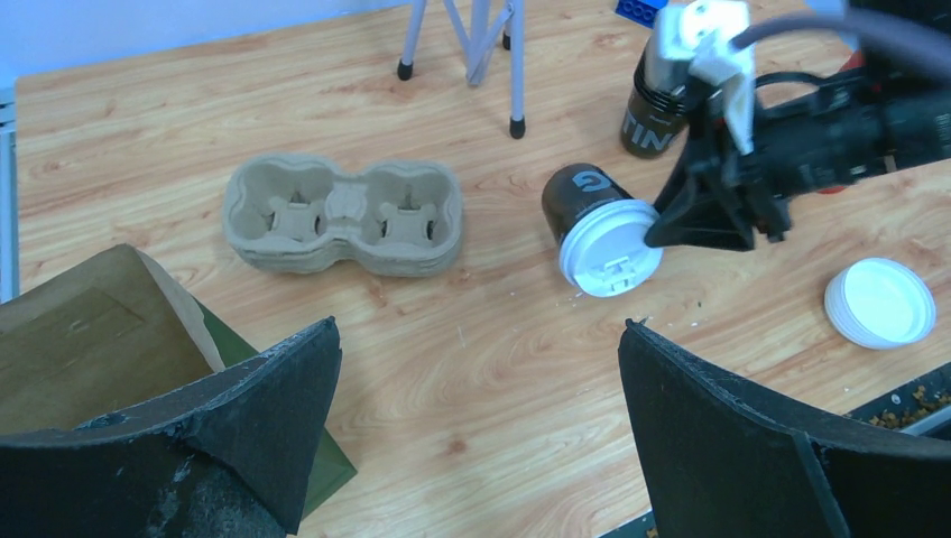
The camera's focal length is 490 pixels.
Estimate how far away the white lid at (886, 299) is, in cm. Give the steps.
True size ≈ 9.7 cm
Edge pixels: (848, 338), (913, 273)
Apparent size = sqrt((913 - 848)^2 + (338 - 273)^2) = 92 px
Distance = focal length * true size / apparent size = 490 * 9.7 / 92 = 51.7 cm
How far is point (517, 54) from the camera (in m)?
0.51
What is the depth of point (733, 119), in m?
0.26
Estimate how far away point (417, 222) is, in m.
0.49
